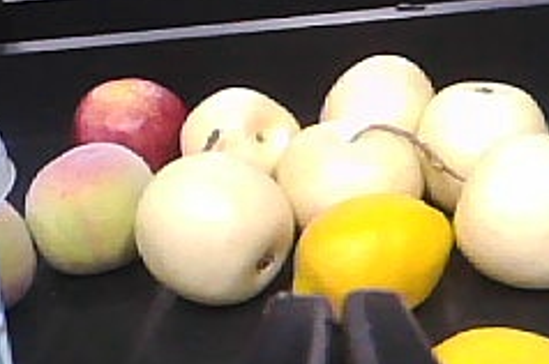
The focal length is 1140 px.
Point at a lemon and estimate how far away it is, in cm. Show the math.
Position in the image: (374, 243)
Edge pixels: (297, 253), (451, 248)
Apparent size = sqrt((451 - 297)^2 + (253 - 248)^2) = 154 px
Physical size ≈ 8.0 cm
Distance from the camera = focal length * physical size / apparent size = 1140 * 8.0 / 154 = 59.2 cm
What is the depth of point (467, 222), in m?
0.590
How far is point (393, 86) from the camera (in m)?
0.707
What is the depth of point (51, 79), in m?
0.837
